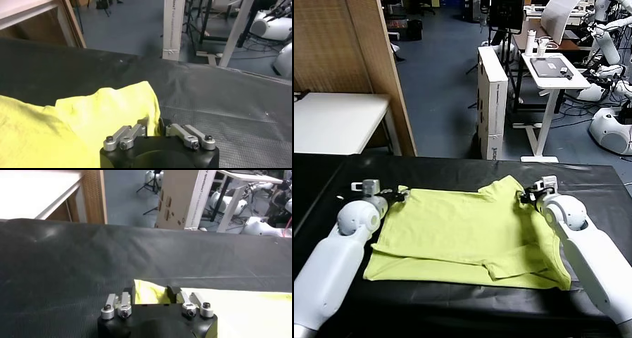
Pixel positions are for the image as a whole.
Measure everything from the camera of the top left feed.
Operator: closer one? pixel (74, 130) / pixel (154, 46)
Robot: Pixel (74, 130) is closer to the camera.
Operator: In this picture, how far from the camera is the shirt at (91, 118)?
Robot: Estimated at 24.6 cm.
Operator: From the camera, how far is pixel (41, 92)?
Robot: Around 28.3 cm.
